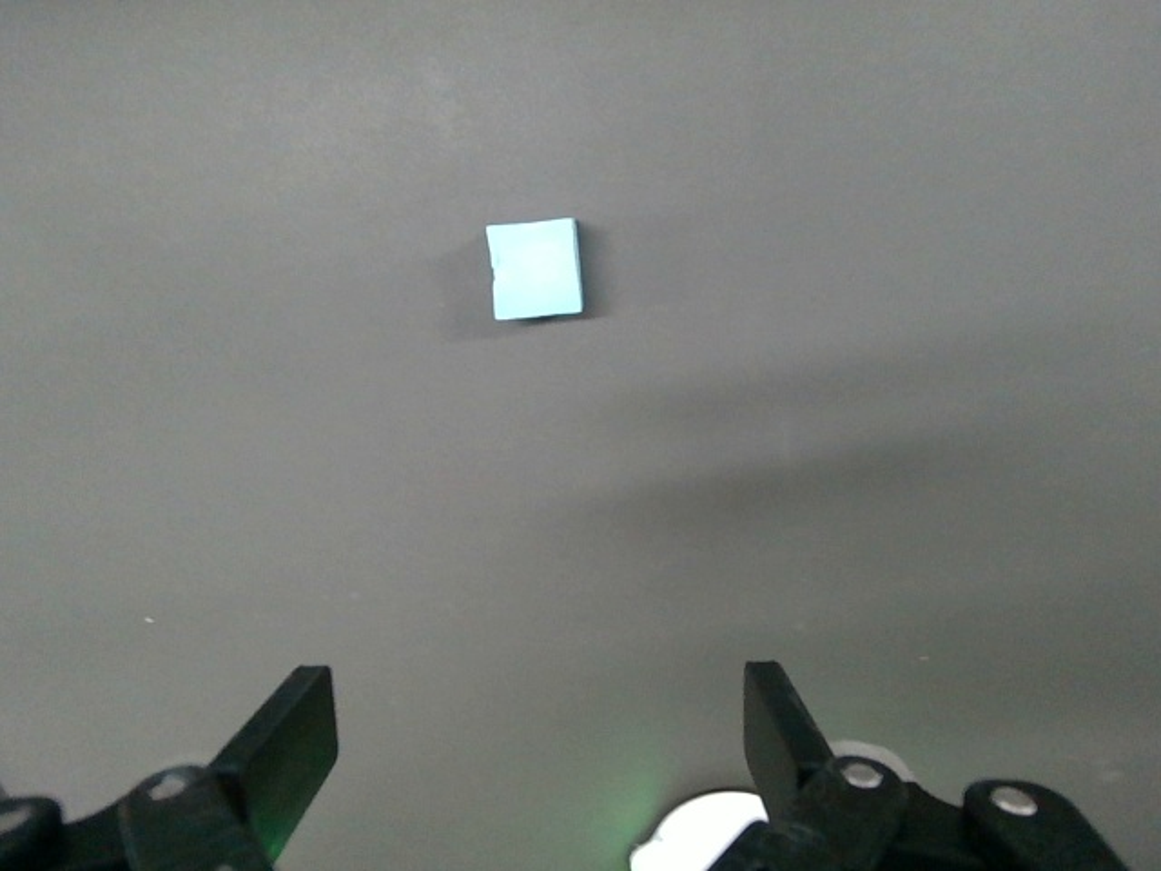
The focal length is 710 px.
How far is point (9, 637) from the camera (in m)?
0.62
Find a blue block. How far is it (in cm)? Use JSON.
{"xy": [534, 254], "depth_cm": 46.5}
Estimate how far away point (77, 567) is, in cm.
60.0
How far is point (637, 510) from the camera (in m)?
0.58
